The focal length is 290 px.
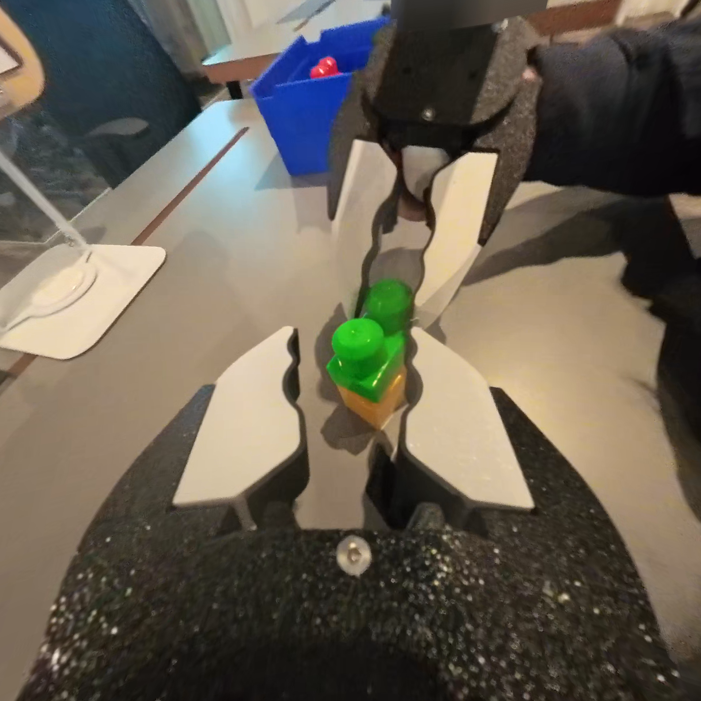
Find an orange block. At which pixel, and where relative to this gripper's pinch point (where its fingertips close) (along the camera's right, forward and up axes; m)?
(371, 407), offset (0.012, 0.029, -0.043)

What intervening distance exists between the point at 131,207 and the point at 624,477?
0.648 m

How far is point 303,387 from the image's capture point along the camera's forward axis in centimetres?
23.3

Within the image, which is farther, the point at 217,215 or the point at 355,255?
the point at 217,215

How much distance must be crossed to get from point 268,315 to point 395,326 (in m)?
0.161

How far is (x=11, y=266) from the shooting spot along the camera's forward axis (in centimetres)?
187.5

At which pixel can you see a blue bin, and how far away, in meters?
(303, 114), 0.347 meters

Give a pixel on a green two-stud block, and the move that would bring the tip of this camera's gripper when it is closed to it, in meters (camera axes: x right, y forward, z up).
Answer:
(364, 364), offset (0.006, 0.003, -0.016)

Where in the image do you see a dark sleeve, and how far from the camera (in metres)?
(606, 114), 0.190 metres

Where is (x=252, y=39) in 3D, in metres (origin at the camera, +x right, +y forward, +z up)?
(-0.231, 0.690, 0.730)

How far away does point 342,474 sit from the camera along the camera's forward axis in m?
0.192

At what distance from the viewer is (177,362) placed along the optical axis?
0.271m

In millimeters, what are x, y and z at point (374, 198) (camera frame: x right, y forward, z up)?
(12, 152, 78)

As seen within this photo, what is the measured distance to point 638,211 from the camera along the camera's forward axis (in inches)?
10.63

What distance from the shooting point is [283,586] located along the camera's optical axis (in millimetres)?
46

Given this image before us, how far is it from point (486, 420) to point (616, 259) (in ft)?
0.871

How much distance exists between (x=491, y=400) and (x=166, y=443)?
0.292 feet

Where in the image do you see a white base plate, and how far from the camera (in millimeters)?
(76, 299), 341 millimeters

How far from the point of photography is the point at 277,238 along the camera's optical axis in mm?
349

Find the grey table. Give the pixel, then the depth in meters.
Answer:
(152, 417), 0.243 meters

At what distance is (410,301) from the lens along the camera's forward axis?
0.516 feet

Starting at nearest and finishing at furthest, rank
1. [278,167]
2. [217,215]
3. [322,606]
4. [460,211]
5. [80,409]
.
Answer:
1. [322,606]
2. [460,211]
3. [80,409]
4. [217,215]
5. [278,167]

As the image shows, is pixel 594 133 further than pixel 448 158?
Yes
